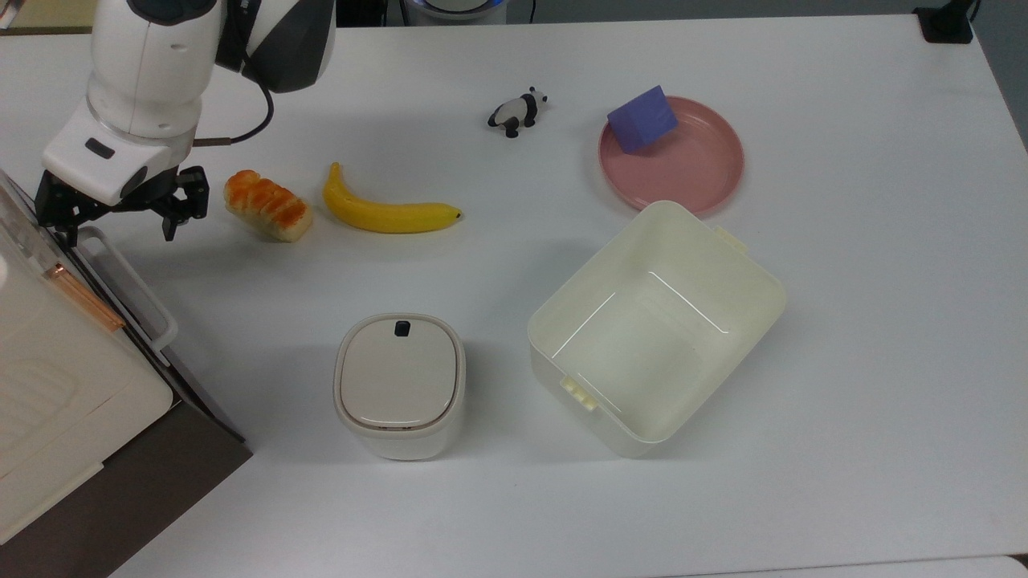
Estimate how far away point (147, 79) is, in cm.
53.5
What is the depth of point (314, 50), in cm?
62.4
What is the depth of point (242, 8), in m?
0.593
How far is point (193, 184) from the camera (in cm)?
72.5
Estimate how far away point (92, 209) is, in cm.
68.5
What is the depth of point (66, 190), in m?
0.664
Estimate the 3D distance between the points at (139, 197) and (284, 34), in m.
0.208
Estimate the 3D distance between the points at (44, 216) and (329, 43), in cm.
31.7
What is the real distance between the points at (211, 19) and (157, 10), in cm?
3.7
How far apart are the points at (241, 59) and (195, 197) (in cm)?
18.1
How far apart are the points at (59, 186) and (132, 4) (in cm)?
23.5
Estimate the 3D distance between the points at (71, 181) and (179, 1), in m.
0.176
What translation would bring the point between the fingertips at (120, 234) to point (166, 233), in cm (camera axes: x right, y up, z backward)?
4.0, 0.2, -1.9
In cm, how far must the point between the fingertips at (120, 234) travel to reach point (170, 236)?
4.8
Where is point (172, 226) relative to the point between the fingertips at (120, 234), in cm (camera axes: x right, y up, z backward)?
5.3, 0.8, -0.5
